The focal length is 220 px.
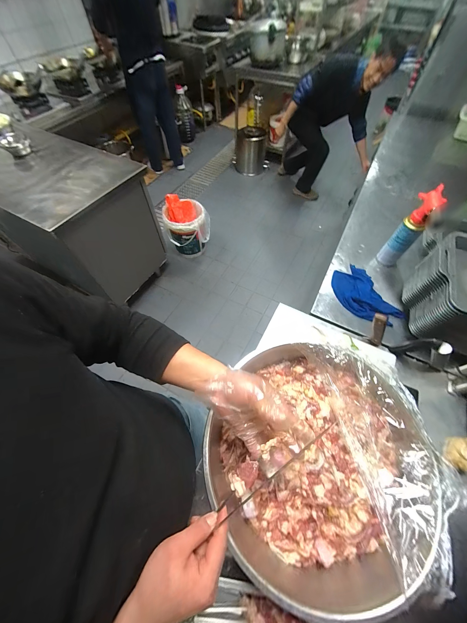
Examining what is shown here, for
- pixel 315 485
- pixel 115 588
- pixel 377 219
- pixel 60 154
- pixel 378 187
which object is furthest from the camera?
pixel 60 154

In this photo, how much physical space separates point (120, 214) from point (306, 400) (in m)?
1.488

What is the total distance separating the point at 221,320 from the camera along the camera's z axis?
1614 millimetres

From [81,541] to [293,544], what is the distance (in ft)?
1.082

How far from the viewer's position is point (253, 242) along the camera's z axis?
6.789 ft

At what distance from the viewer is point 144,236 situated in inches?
60.69

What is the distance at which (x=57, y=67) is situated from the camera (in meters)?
1.649

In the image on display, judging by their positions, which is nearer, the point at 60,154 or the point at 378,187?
the point at 378,187

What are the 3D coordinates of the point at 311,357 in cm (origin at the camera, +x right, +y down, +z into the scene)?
(16.9, 10.0, 48.1)

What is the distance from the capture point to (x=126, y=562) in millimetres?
243

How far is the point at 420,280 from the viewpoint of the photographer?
0.624 metres

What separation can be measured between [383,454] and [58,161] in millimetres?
1801

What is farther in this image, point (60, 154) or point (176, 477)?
point (60, 154)

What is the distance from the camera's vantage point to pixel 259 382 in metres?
0.330

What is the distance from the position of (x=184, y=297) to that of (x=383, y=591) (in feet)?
5.350

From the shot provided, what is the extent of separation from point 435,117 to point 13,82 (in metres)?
3.021

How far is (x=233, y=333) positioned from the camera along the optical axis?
1.564 metres

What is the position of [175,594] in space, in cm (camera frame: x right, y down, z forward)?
(-5.9, 28.5, 22.4)

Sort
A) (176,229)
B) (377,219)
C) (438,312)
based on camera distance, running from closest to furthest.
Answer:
(438,312) < (377,219) < (176,229)

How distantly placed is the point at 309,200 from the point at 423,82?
1.101m

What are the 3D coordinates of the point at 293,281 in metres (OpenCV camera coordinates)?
(0.483, -0.241, 1.771)

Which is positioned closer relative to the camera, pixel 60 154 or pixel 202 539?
pixel 202 539

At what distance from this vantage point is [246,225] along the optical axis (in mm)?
2180
